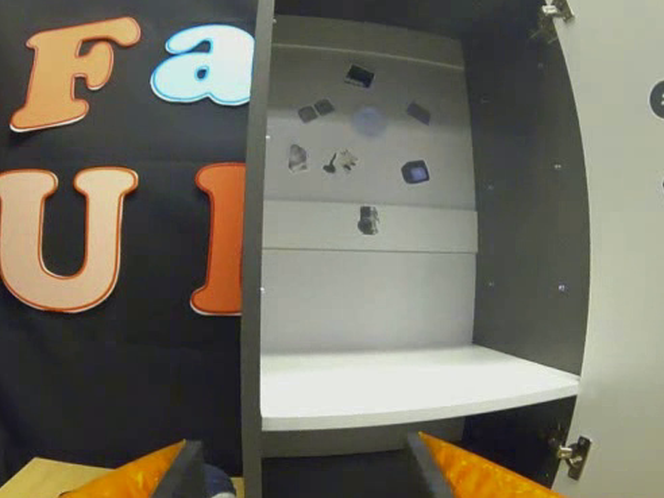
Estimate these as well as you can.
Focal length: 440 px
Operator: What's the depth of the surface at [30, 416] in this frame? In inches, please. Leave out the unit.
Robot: 26
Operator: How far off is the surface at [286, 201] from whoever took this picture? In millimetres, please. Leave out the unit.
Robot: 612
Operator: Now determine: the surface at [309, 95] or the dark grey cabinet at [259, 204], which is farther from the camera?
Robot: surface at [309, 95]
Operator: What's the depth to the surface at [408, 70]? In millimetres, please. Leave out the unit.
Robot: 675
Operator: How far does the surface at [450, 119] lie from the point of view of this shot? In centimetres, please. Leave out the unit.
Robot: 69
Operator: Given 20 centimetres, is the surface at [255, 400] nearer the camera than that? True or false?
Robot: false
